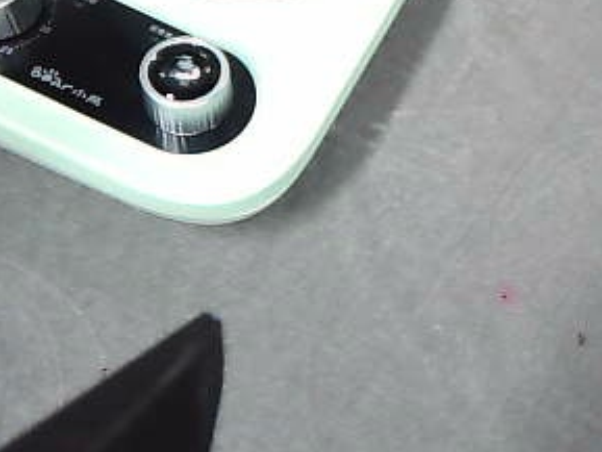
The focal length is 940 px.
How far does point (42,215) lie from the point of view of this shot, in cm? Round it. 41
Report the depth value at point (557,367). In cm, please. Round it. 39
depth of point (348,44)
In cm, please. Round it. 39
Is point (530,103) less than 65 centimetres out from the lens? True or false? true
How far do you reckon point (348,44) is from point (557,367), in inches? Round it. 6
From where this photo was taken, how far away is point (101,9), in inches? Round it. 15
